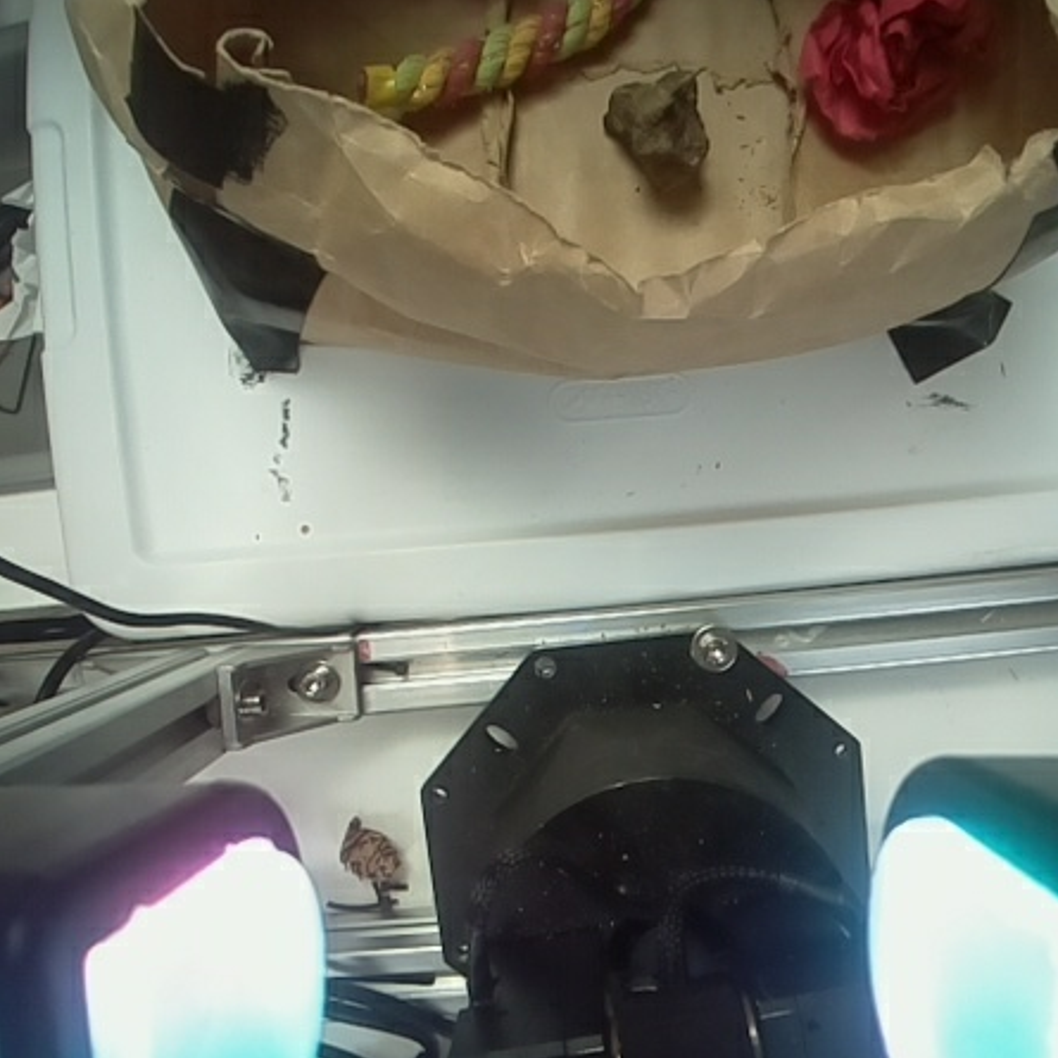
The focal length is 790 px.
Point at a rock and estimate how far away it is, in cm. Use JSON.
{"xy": [662, 120], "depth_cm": 25.2}
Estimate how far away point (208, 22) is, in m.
0.267
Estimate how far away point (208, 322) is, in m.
0.290
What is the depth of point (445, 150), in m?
0.281
